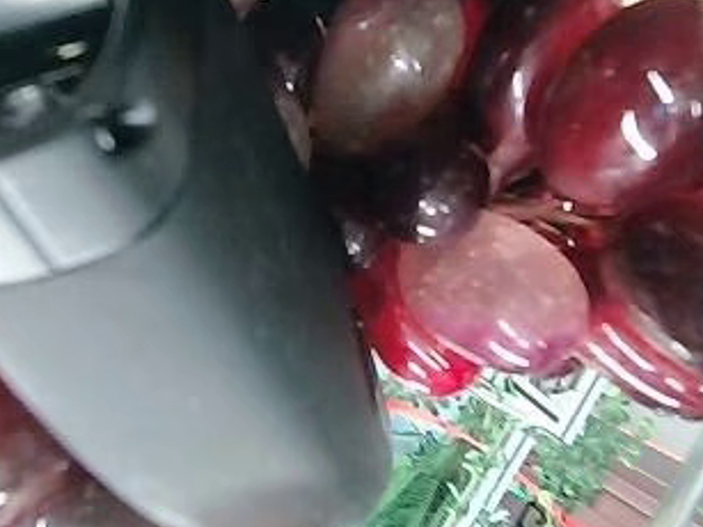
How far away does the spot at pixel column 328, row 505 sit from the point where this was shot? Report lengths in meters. approx. 0.086 meters
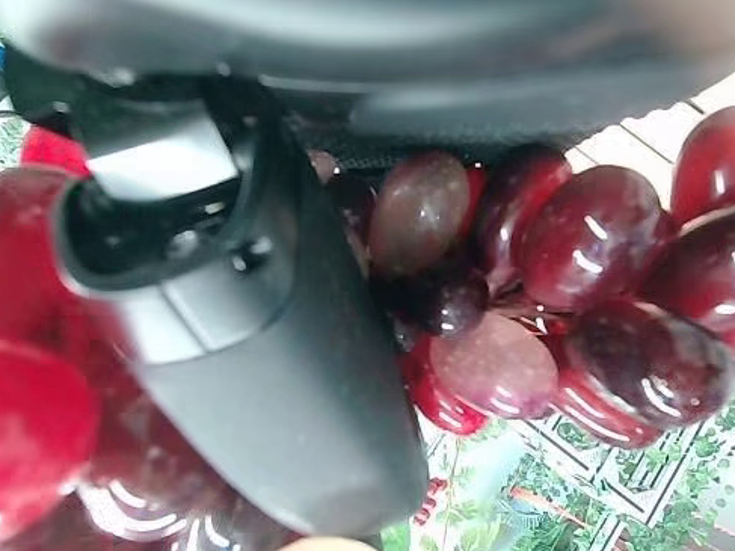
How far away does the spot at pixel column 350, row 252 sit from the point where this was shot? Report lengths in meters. approx. 0.077 meters
